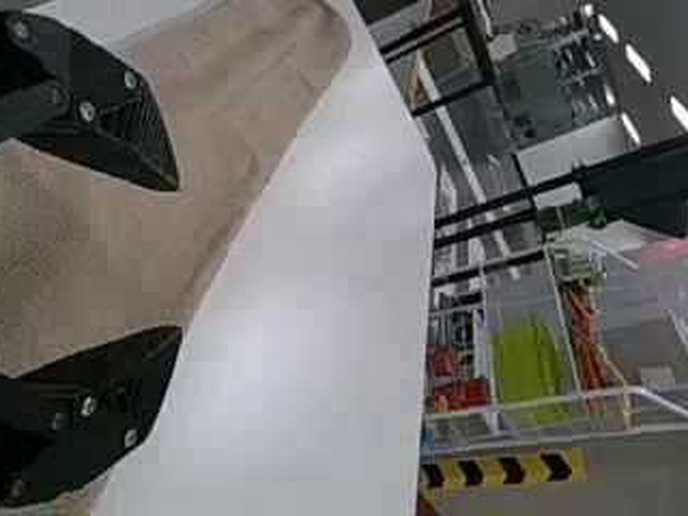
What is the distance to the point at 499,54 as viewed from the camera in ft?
6.358

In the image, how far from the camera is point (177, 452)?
0.313 m

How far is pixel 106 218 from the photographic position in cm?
28.4

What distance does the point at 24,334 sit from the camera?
23.0 centimetres

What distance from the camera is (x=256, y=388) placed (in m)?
0.396

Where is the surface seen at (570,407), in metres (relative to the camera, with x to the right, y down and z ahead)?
(0.769, 0.508, 1.572)

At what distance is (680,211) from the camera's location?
6.564 feet

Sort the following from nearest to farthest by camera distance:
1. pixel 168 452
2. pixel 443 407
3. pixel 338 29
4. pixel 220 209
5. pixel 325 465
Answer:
pixel 168 452, pixel 220 209, pixel 325 465, pixel 338 29, pixel 443 407

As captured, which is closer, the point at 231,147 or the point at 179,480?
the point at 179,480

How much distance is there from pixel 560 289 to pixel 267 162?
1651 millimetres

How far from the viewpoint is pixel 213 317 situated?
0.379 meters

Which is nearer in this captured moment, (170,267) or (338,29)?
(170,267)

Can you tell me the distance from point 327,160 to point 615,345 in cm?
216.4

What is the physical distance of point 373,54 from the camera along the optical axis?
95.3cm

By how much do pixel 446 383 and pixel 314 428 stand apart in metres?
1.488

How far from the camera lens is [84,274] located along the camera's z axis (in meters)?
0.263

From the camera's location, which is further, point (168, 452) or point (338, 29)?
point (338, 29)

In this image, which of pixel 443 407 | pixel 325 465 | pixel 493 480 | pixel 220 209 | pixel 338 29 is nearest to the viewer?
pixel 220 209

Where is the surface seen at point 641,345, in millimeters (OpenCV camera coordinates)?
(1402, 411, 2178)

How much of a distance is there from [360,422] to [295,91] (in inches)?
15.43

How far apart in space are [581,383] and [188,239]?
148.7 cm

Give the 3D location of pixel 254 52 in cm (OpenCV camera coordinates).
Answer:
(-9.7, -22.2, 50.2)

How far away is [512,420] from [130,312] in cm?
164.1
